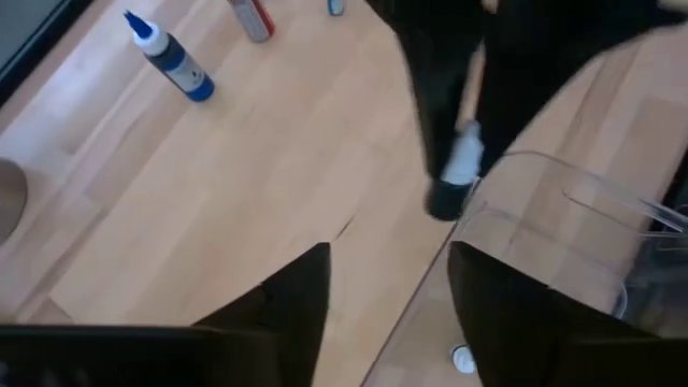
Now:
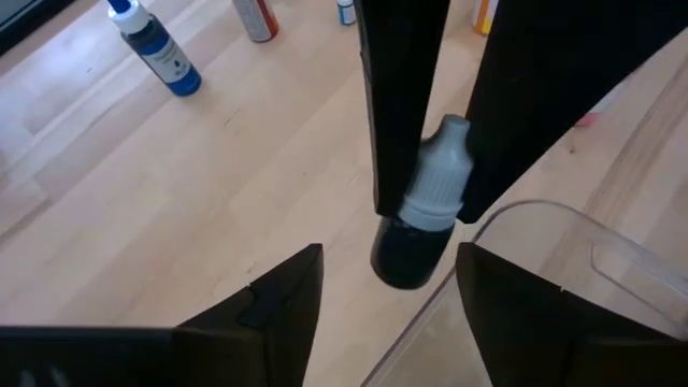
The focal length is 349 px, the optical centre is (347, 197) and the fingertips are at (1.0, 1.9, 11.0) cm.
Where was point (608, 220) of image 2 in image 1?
[577, 158]
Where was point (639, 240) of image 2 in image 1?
[601, 172]
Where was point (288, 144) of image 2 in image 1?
[303, 131]
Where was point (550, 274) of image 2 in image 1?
[538, 205]
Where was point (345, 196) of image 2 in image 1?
[361, 168]
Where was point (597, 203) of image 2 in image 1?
[566, 147]
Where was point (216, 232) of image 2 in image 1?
[256, 215]
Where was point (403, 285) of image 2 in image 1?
[445, 217]
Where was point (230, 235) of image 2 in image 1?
[269, 216]
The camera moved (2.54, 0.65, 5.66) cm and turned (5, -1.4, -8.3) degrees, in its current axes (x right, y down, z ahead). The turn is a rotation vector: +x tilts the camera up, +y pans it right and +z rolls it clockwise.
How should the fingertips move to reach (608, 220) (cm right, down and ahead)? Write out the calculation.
In image 1: (577, 158)
Lens distortion: small
Without the rotation = (577, 158) rotated by (-5, 1.4, 8.3) degrees = (590, 223)
Disparity in x = 590 - 608 = -18 px
Pixels from centre = 590 - 347 = 243 px
Depth = (focal length · move right - pixels from centre · move ahead) / disparity = (349 · 2.54 - 243 · 5.66) / (-18) = (886.46 - 1375.38) / (-18) = -488.92 / (-18) = 27.2 cm
Right of the camera ≈ 20.6 cm
Down from the camera ≈ 1.9 cm
Offset = (right, down, depth) - fingertips = (20.6, 1.9, 27.2) - (1.0, 1.9, 11.0) = (19.6, 0.0, 16.2) cm
Between the fingers? no
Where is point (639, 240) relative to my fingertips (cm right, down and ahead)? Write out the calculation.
In image 1: (601, 172)
Lens distortion: small
Without the rotation = (601, 172) rotated by (-5, 1.4, 8.3) degrees = (614, 241)
Disparity in x = 614 - 639 = -25 px
Pixels from centre = 614 - 347 = 267 px
Depth = (focal length · move right - pixels from centre · move ahead) / disparity = (349 · 2.54 - 267 · 5.66) / (-25) = (886.46 - 1511.22) / (-25) = -624.76 / (-25) = 25.0 cm
Right of the camera ≈ 21.2 cm
Down from the camera ≈ 3.1 cm
Offset = (right, down, depth) - fingertips = (21.2, 3.1, 25.0) - (1.0, 1.9, 11.0) = (20.2, 1.2, 14.0) cm
Between the fingers? no
